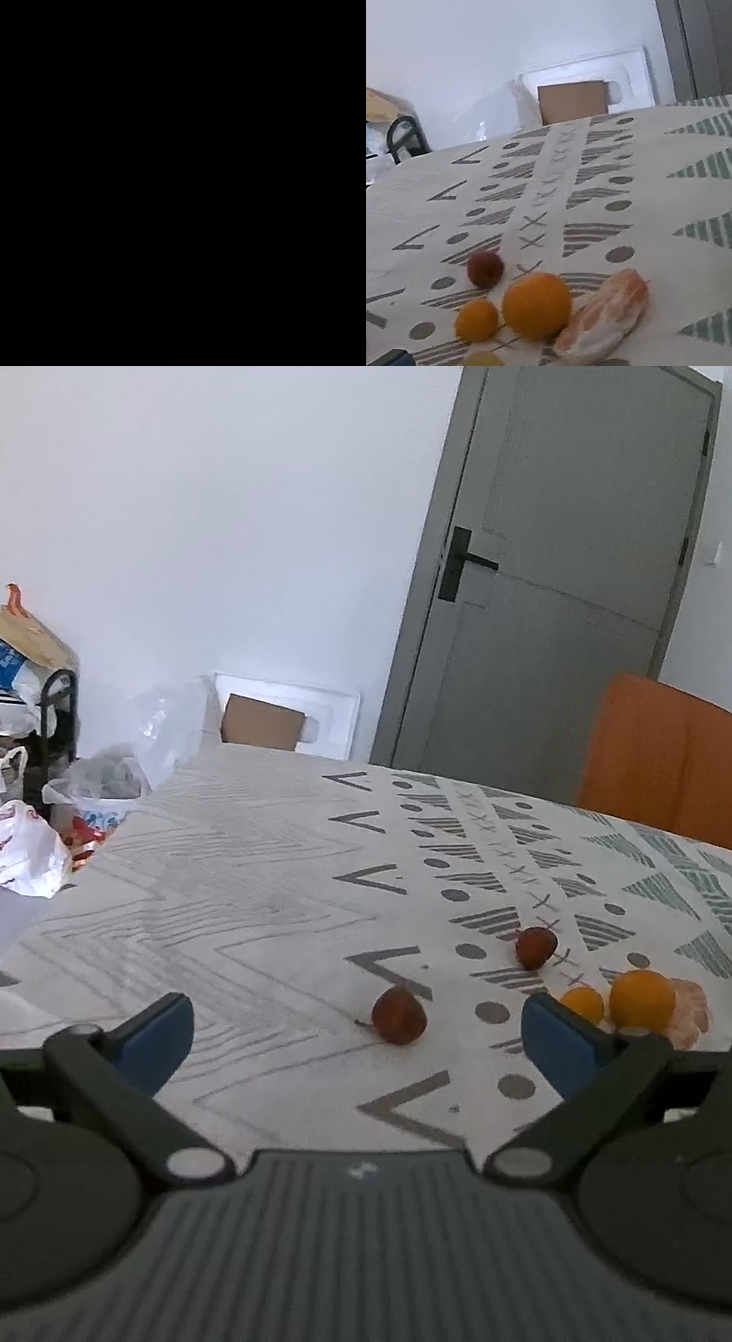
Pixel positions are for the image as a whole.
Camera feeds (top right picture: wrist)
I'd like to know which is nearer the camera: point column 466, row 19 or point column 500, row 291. point column 500, row 291
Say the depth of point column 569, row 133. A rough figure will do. about 541 mm
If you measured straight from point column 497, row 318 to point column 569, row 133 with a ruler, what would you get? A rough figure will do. about 292 mm
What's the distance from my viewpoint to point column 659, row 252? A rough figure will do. about 306 mm
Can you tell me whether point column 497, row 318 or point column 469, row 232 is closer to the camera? point column 497, row 318
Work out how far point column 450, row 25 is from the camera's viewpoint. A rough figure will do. about 1801 mm
